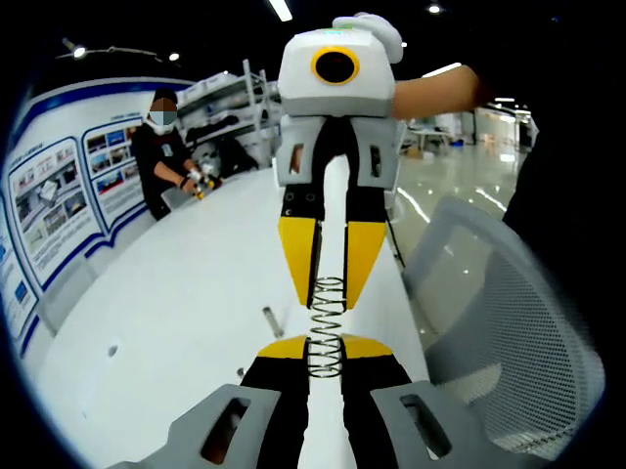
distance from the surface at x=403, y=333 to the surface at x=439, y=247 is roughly 6 in
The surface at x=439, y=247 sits 11 in from the camera.
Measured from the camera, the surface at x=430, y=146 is 162 in away.
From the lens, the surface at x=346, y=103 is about 5 in away.
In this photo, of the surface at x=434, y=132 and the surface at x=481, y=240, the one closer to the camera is the surface at x=481, y=240.
